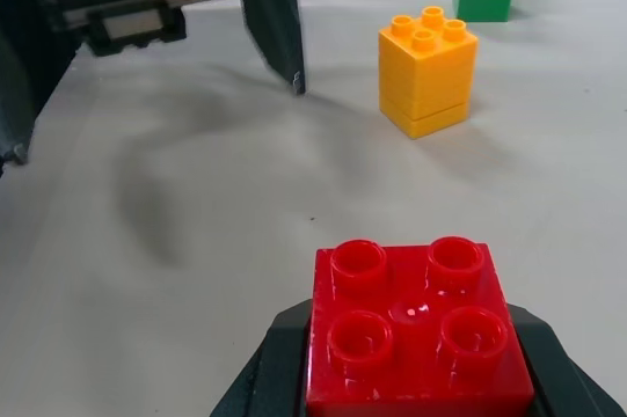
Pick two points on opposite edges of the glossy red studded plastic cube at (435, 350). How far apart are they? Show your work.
Physical size ≈ 3.1 cm
Opposite edges: (310, 346), (521, 353)
Apparent size = √((521 − 310)² + (353 − 346)²) = 211 px
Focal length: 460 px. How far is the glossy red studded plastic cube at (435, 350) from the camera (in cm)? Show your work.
Depth = focal length × physical size ÷ apparent size = 460 × 3.1 ÷ 211 = 6.8 cm
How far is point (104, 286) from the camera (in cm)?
15.0
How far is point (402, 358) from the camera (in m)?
0.066
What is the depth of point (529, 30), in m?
0.256
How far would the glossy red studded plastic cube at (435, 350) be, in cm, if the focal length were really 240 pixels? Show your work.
Depth = focal length × physical size ÷ apparent size = 240 × 3.1 ÷ 211 = 3.5 cm
